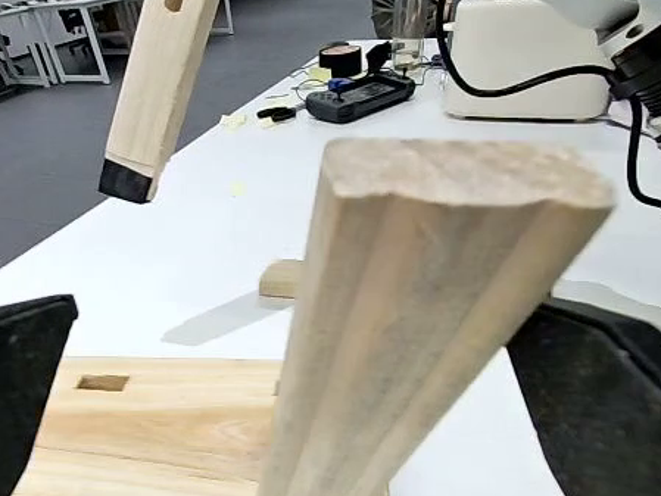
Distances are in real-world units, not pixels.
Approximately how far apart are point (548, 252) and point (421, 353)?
0.091 feet

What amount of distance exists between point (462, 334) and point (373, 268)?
2.3 cm

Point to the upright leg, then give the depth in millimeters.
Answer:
(421, 352), 82 millimeters

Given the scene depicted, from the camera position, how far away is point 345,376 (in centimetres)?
8.3

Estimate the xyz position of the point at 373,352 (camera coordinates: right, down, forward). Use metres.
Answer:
(0.008, 0.019, 0.078)

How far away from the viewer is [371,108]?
814 mm

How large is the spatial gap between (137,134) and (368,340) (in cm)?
25.6

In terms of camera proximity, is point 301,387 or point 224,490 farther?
point 224,490

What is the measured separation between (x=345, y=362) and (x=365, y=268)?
20 mm

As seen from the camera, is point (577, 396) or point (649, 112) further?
point (649, 112)

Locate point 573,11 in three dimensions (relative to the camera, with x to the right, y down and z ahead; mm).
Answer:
(137, -132, 271)

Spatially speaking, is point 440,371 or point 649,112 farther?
point 649,112

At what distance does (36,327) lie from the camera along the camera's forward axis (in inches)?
3.15

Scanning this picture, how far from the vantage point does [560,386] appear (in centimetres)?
7.2

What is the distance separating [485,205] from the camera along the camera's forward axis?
0.225ft

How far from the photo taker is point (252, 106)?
0.942m

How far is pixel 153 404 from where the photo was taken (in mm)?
244

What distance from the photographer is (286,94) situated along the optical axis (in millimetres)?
972
